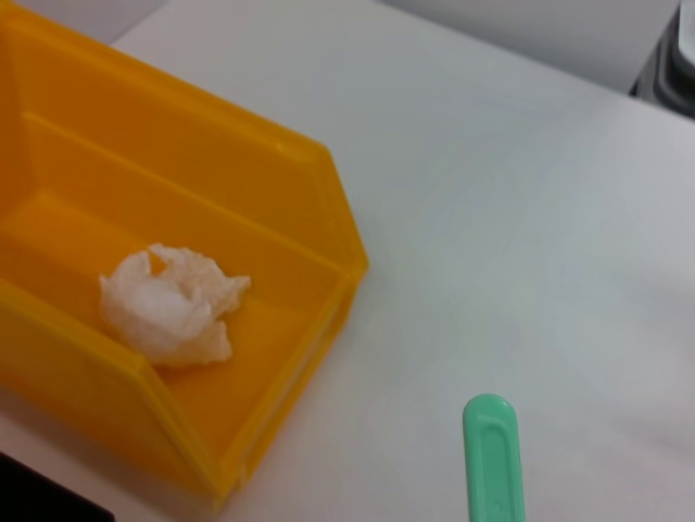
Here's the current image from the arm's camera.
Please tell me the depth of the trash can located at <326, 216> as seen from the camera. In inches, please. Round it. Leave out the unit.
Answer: 13
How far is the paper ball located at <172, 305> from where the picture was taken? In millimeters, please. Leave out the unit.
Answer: 323
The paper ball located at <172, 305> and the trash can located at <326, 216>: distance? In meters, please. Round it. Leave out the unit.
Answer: 0.09
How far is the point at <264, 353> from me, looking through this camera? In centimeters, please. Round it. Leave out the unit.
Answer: 37
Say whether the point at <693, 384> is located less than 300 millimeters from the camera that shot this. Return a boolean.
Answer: false
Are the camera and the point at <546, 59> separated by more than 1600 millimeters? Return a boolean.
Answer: false
